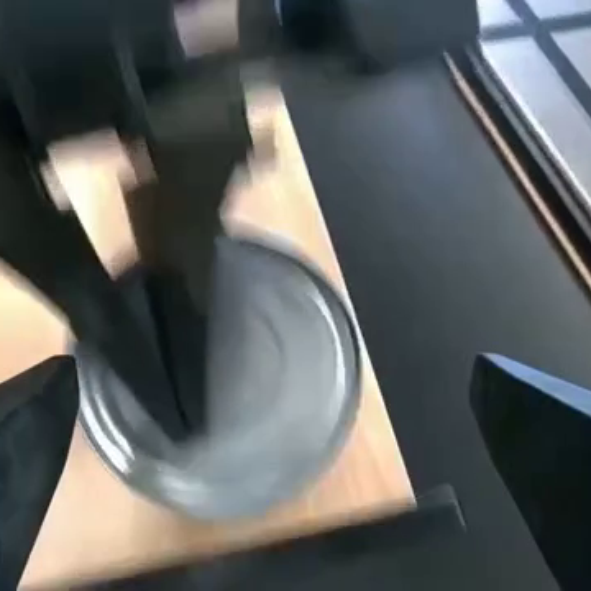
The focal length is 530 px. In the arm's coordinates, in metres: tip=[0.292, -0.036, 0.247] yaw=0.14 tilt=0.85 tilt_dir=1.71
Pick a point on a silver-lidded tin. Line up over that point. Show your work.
Silver-lidded tin: at (281, 339)
Going straight down, the gripper lands at: (272, 456)
Gap right in the image ≈ 0.004 m
Gap up in the image ≈ 0.036 m
Image right, in the arm's axes = (cos(yaw), sin(yaw)) = (cos(0.14), sin(0.14)) = (0.990, 0.140)
Image up, in the arm's axes = (-sin(yaw), cos(yaw)) = (-0.140, 0.990)
Move = gap right × image right + gap up × image up = 0.004 × (0.990, 0.140) + 0.036 × (-0.140, 0.990) = (-0.001, 0.036) m
New position = tip + move = (0.292, -0.036) + (-0.001, 0.036) = (0.291, 0.000) m
Distance to move = √((-0.001)² + 0.036²) = 0.036 m
Already lined up (within 0.02 m)? 0.036 ≥ 0.02, so no
